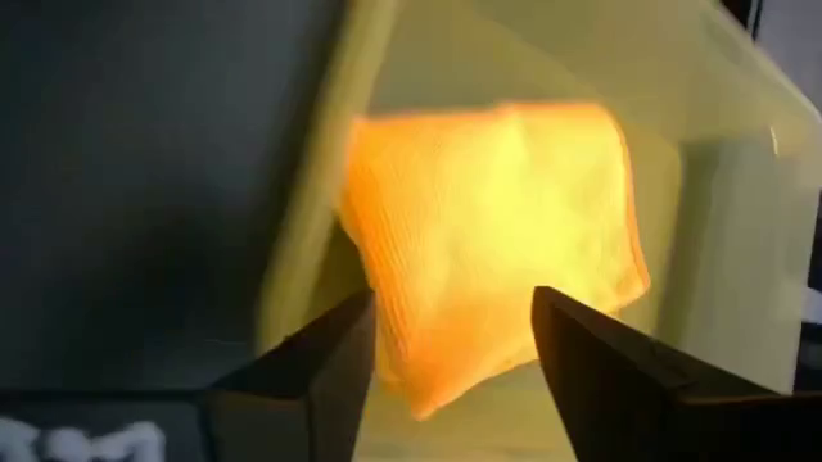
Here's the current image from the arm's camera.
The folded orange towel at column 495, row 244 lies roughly 5 centimetres from the fingertips.
